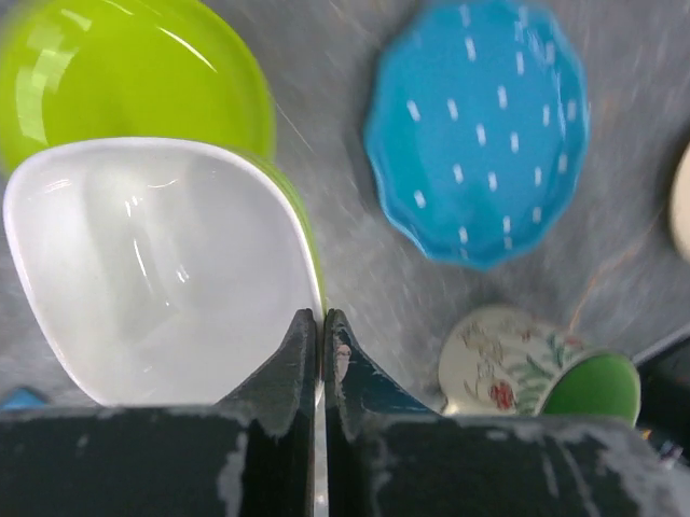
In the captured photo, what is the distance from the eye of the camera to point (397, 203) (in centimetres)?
34.0

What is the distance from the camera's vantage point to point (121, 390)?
170mm

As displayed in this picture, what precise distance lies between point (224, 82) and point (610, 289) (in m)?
0.410

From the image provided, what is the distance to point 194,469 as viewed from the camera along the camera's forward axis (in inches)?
1.20

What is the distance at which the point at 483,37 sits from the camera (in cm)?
34.3

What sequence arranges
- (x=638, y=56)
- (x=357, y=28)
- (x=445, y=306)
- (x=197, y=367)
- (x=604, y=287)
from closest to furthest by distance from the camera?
(x=197, y=367) → (x=357, y=28) → (x=445, y=306) → (x=638, y=56) → (x=604, y=287)

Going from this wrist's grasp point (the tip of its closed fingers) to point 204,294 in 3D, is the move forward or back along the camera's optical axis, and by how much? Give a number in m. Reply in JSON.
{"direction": "forward", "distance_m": 0.031}

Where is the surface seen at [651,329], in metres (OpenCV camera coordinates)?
(0.329, 0.076, 0.509)

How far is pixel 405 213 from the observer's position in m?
0.345

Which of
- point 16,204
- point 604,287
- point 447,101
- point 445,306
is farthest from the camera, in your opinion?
point 604,287

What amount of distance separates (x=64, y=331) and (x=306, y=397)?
125 millimetres

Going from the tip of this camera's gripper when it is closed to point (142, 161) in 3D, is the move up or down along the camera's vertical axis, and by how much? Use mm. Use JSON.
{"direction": "up", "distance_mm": 51}

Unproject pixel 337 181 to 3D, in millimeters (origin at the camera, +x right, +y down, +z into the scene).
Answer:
(-5, -55, 334)

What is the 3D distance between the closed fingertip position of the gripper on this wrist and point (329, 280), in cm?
19.8

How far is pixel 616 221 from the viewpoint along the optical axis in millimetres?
452

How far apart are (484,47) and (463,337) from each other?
0.224m

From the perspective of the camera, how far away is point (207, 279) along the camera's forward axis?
17.7 cm

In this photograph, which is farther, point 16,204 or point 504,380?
point 504,380

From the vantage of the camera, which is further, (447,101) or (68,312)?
(447,101)

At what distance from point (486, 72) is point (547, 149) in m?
0.086

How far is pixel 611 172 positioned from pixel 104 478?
1.617 feet

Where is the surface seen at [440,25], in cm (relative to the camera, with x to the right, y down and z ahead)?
(6.5, -16.0, 32.1)

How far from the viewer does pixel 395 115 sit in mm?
328

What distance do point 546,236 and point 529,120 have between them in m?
0.107

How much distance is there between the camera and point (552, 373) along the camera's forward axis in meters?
0.307

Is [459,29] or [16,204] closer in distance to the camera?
[16,204]

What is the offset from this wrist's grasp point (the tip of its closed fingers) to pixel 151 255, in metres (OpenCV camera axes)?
(-0.066, -0.020, 0.026)
